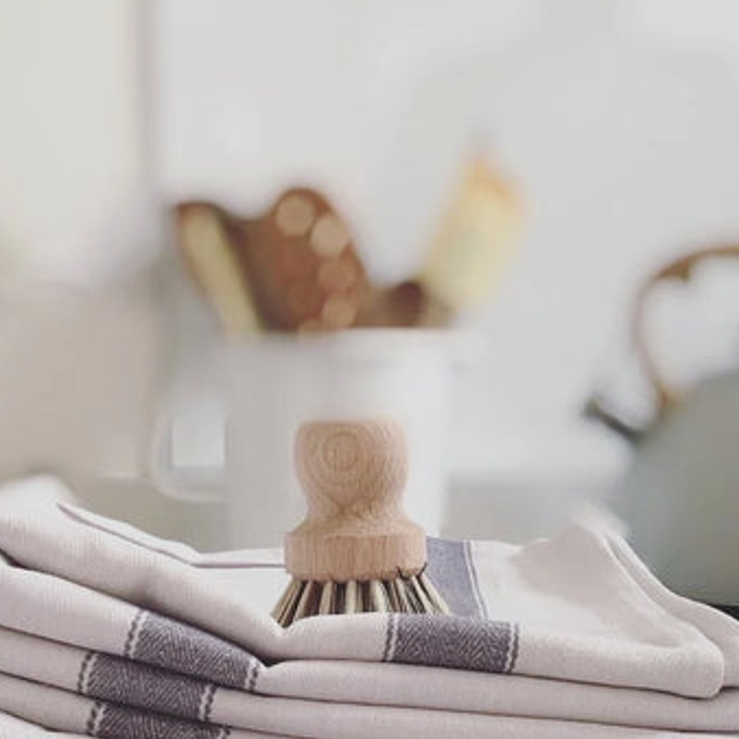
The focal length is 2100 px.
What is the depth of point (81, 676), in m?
0.655
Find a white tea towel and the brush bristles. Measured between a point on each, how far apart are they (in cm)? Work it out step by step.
White tea towel: at (331, 683), depth ≈ 66.2 cm
Brush bristles: at (359, 597), depth ≈ 70.7 cm
Gap across the image ≈ 2.7 cm
Depth gap = 70.7 − 66.2 = 4.5 cm
Total distance = √(gap across the image² + depth gap²) = √(2.7² + 4.5²) = 5.2 cm
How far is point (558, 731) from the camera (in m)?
0.668
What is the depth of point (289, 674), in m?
0.659
